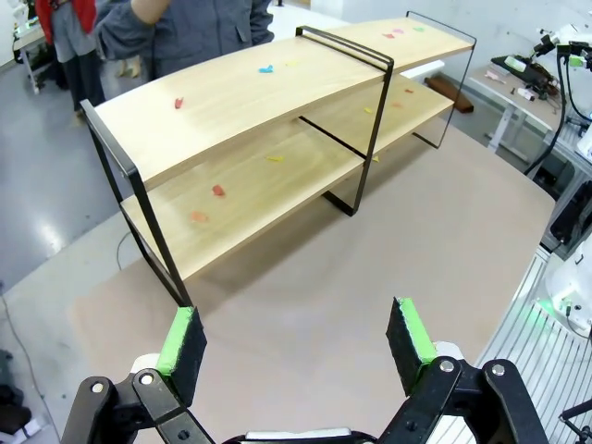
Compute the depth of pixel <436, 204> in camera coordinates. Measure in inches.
around 30.6 in
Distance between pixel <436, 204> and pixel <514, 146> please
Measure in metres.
around 2.541 m
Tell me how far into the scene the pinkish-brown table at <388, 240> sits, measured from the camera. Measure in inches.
around 27.5 in
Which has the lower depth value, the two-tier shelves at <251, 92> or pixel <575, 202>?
the two-tier shelves at <251, 92>
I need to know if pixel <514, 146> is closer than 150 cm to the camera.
no
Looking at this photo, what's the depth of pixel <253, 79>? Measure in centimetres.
around 42.7 cm
